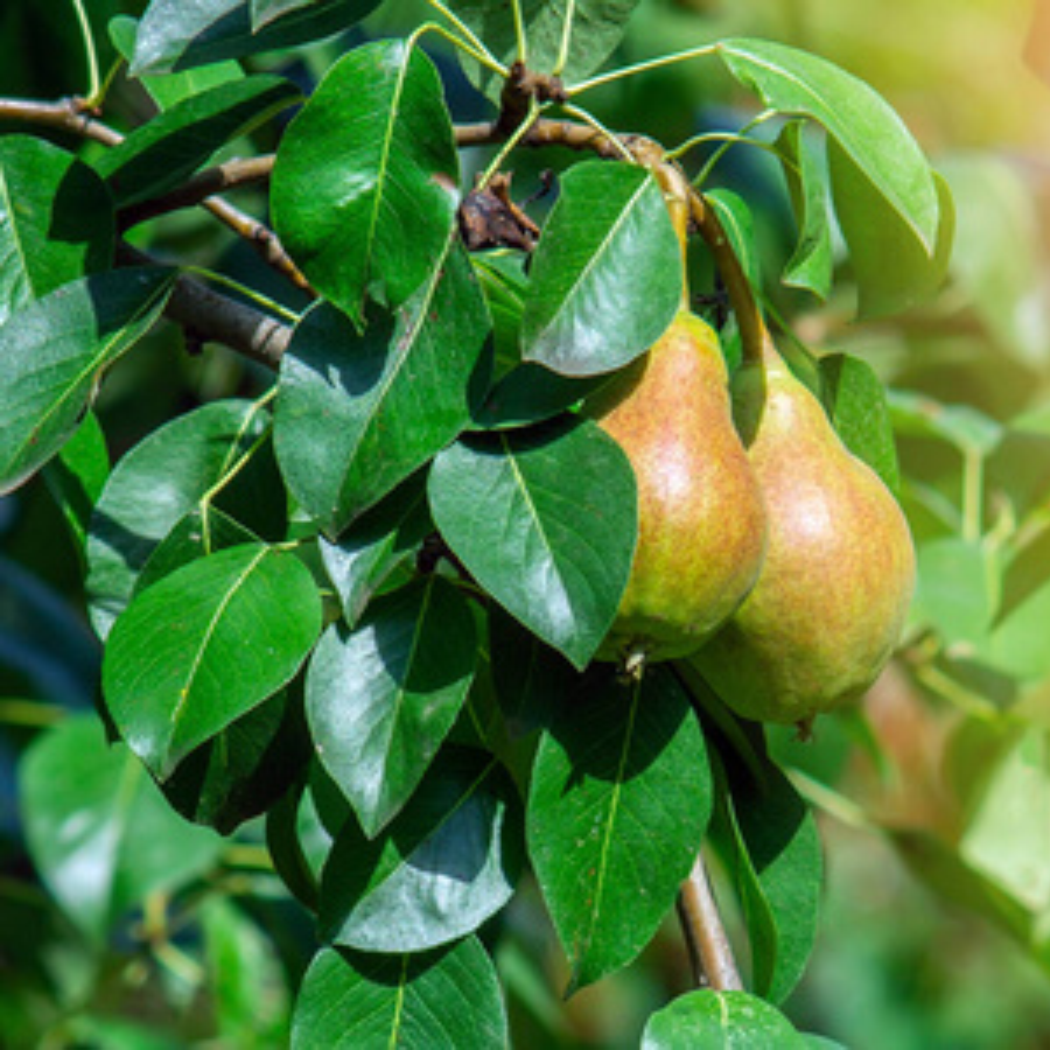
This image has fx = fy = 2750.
(1) How long is the ripe pear at pixel (810, 565) at its longest point?
Solution: 0.093 metres
(2) Work out how far the green leaf at pixel (617, 813) is from the camera's viewpoint.
Solution: 0.669 metres
(3) Edge to edge, how wide is the green leaf at pixel (617, 813)?
Solution: 0.043 metres
(4) Give me the range from the camera to the ripe pear at pixel (810, 565).
Solution: 0.671 metres
(5) What is the length of the green leaf at pixel (617, 813) at its widest or tallest, whichever is longer?
Solution: 0.078 metres
